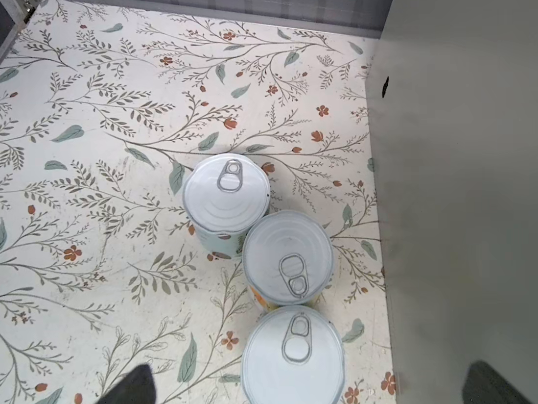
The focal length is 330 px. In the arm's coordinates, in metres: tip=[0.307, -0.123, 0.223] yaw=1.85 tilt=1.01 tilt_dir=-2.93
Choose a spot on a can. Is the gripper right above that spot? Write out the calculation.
Can: pixel (226, 191)
Going straight down, the gripper lands at: (282, 397)
Error right in the picture ≈ -0.054 m
Error up in the picture ≈ 0.145 m
Picture right, in the arm's axes = (cos(yaw), sin(yaw)) = (cos(1.85), sin(1.85)) = (-0.276, 0.961)
Picture up, in the arm's axes = (-sin(yaw), cos(yaw)) = (-0.961, -0.276)
Move = error right · picture right + error up · picture up = -0.054 · (-0.276, 0.961) + 0.145 · (-0.961, -0.276) = (-0.124, -0.092) m
New position = tip + move = (0.307, -0.123) + (-0.124, -0.092) = (0.183, -0.215) m
Distance to move = √((-0.124)² + (-0.092)²) = 0.154 m
Lined up (within 0.02 m)? 0.154 ≥ 0.02, so no
